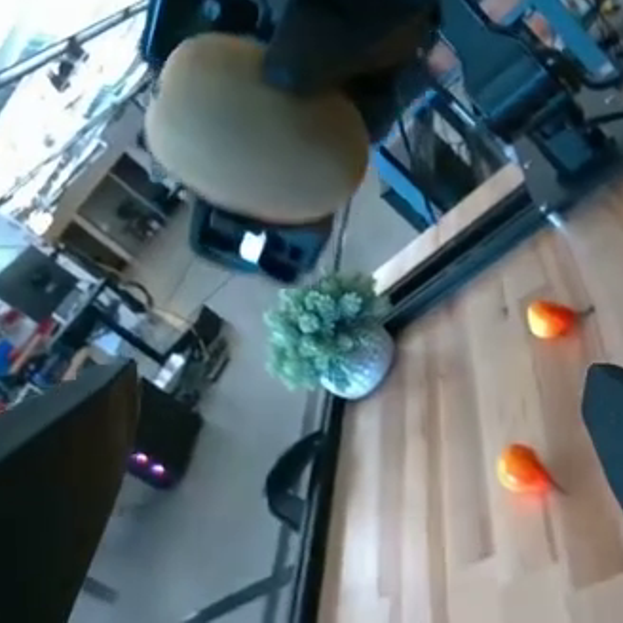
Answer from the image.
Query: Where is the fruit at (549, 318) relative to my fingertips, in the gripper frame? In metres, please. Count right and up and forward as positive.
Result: +0.177, -0.144, +0.374
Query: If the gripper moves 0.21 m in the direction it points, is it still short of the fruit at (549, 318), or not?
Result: Yes
